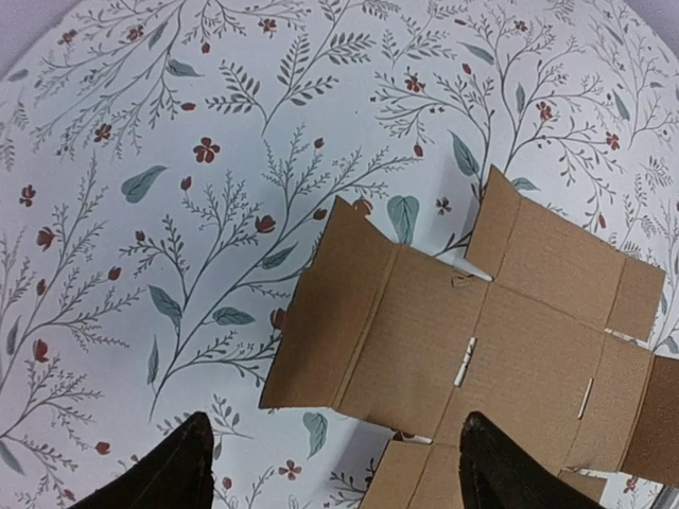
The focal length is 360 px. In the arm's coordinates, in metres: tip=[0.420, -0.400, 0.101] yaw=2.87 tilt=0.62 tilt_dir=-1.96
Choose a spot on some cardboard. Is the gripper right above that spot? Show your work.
Cardboard: at (383, 318)
Spot straight below the gripper: (323, 383)
Offset right in the image ~ 0.033 m
Offset up in the image ~ 0.033 m
Image right, in the arm's axes = (cos(yaw), sin(yaw)) = (cos(2.87), sin(2.87)) = (-0.963, 0.268)
Image up, in the arm's axes = (-sin(yaw), cos(yaw)) = (-0.268, -0.963)
Move = offset right * image right + offset up * image up = 0.033 * (-0.963, 0.268) + 0.033 * (-0.268, -0.963) = (-0.041, -0.023) m
Goal = tip + move = (0.420, -0.400) + (-0.041, -0.023) = (0.379, -0.423) m
Distance to move = sqrt((-0.041)**2 + (-0.023)**2) = 0.047 m
Lined up (within 0.02 m)? 0.047 >= 0.02, so no
